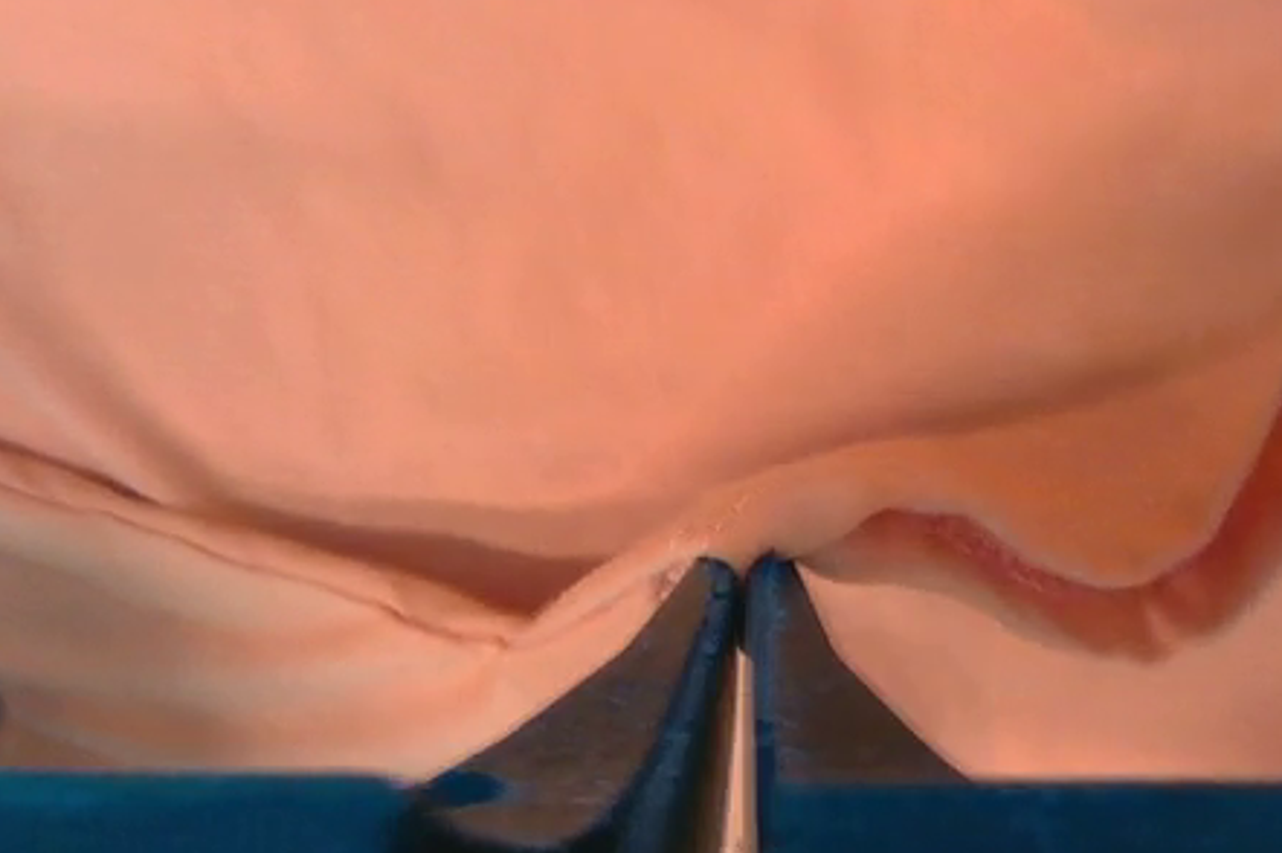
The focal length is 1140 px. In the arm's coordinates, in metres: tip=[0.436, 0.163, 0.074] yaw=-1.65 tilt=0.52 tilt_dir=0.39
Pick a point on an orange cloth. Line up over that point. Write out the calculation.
Orange cloth: pixel (703, 123)
Going straight down, the gripper lands at: (841, 414)
Offset right in the image ≈ -0.023 m
Offset up in the image ≈ 0.048 m
Image right, in the arm's axes = (cos(yaw), sin(yaw)) = (cos(-1.65), sin(-1.65)) = (-0.079, -0.997)
Image up, in the arm's axes = (-sin(yaw), cos(yaw)) = (0.997, -0.079)
Move = offset right * image right + offset up * image up = -0.023 * (-0.079, -0.997) + 0.048 * (0.997, -0.079) = (0.050, 0.019) m
New position = tip + move = (0.436, 0.163) + (0.050, 0.019) = (0.486, 0.182) m
Length of the move = sqrt(0.050^2 + 0.019^2) = 0.053 m
Lined up already (within 0.02 m)? 0.053 >= 0.02, so no
